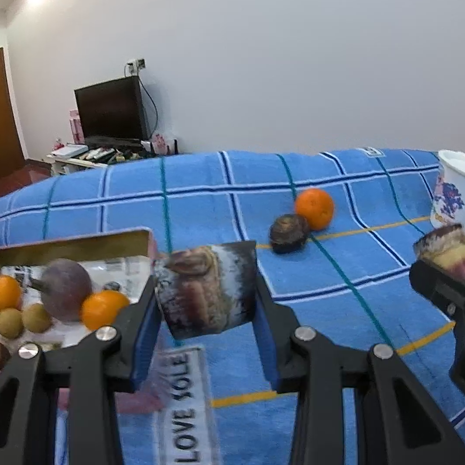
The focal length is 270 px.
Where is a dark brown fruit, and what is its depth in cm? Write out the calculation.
Position in the image: (289, 231)
Edges: (269, 237), (309, 229)
Size in pixels = sqrt((309 - 269)^2 + (237 - 229)^2) = 41 px
True size: about 4.2 cm
Depth = focal length * true size / size in pixels = 270 * 4.2 / 41 = 27.7 cm
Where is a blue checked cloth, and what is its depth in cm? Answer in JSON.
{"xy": [226, 196], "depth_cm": 31.5}
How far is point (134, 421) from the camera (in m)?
0.13
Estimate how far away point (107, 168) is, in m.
0.34
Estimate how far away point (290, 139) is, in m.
1.27
